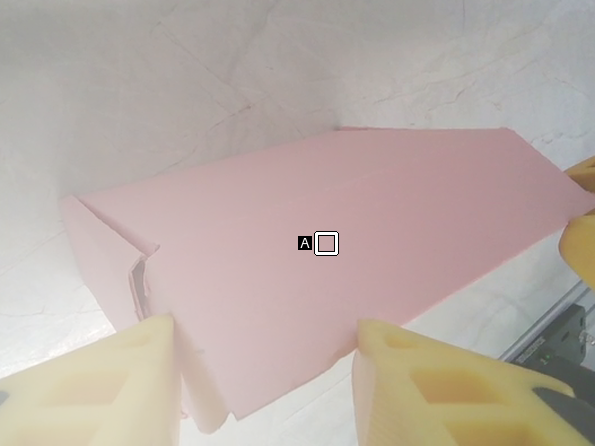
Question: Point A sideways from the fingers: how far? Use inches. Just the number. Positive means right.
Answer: +0.6

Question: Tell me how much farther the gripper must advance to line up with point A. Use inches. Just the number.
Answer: 0.9

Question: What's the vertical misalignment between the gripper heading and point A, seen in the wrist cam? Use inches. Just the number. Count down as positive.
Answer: -0.4

